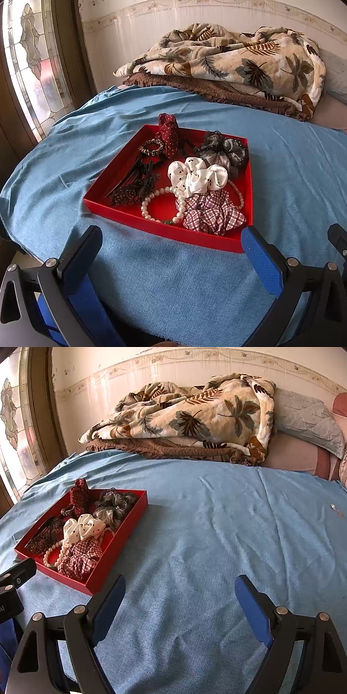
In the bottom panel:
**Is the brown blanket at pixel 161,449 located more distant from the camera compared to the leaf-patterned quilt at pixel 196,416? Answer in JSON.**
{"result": true}

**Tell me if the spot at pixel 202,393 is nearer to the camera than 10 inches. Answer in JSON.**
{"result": false}

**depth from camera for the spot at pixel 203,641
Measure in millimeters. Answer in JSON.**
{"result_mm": 146}

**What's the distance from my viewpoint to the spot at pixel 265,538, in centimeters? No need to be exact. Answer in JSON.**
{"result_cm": 27}

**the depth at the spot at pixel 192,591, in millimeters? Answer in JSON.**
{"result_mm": 202}

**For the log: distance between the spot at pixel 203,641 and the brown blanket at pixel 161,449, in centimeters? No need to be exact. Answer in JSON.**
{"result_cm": 61}

